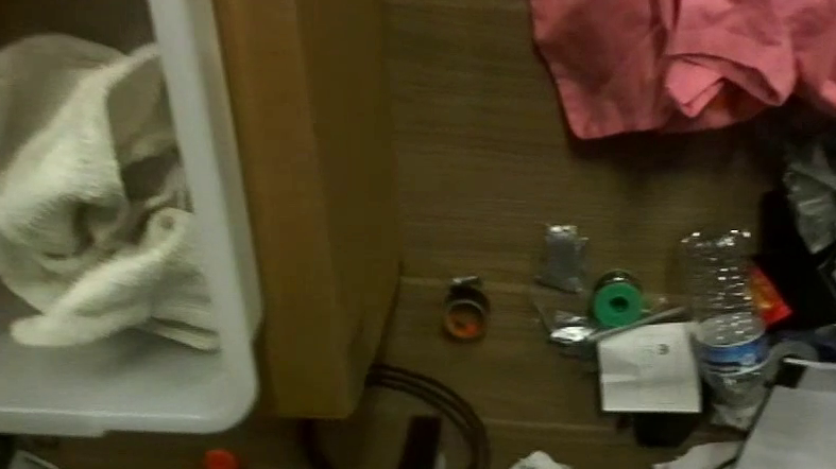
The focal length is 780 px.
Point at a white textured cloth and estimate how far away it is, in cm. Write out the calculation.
Position in the image: (115, 273)
Endpoints: (4, 49), (66, 345)
Span in the image = √((66 - 4)² + (345 - 49)²) = 302 px
True span ≈ 16.0 cm
Depth = focal length · true span / span in the image = 780 · 16.0 / 302 = 41.3 cm
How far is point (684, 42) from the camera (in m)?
0.556
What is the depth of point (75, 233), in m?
0.413
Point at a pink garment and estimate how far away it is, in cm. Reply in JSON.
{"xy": [682, 36], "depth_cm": 55.5}
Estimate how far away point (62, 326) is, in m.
0.409
